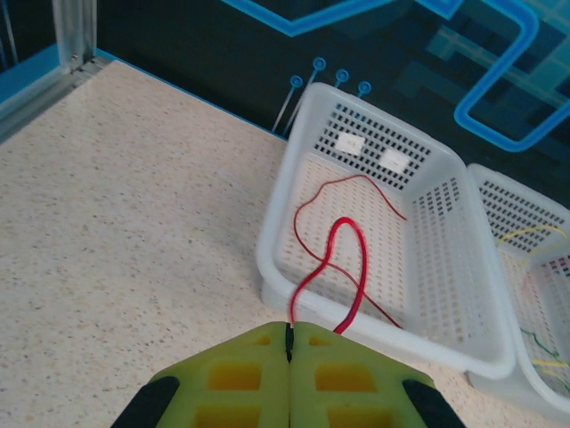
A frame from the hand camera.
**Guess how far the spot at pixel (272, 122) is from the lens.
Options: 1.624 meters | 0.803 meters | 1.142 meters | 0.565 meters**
0.565 meters

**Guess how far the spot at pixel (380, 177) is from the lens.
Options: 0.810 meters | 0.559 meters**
0.559 meters

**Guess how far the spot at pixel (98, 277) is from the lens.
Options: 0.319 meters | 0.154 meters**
0.319 meters

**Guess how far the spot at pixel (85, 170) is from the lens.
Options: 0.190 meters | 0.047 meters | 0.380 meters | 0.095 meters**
0.380 meters

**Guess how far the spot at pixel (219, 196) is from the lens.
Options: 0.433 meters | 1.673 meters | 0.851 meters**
0.433 meters

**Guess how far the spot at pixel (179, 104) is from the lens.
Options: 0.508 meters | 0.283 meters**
0.508 meters

